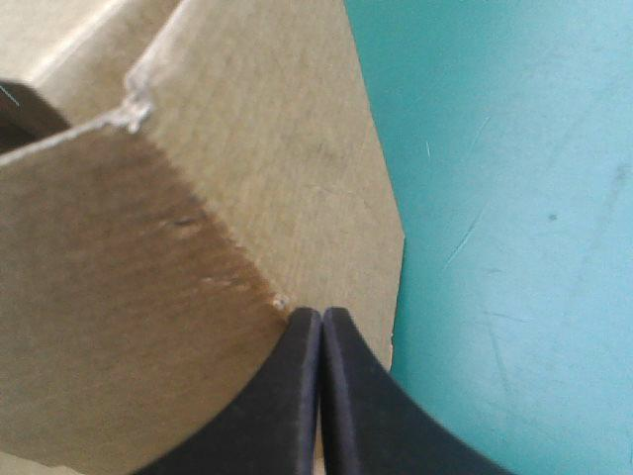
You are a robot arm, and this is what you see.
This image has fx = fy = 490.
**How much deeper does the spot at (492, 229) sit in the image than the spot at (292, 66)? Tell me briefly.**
The spot at (492, 229) sits 120 mm further back.

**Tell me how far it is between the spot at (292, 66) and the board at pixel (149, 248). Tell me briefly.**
Estimated: 63 mm.

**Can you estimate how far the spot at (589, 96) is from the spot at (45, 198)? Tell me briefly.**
About 264 mm, straight-line.

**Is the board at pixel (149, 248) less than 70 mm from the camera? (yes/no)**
No.

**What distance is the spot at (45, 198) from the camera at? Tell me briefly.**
Estimated at 87 mm.

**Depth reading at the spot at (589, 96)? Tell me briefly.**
Approximately 259 mm.

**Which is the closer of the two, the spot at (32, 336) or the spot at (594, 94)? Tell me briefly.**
The spot at (32, 336) is closest.

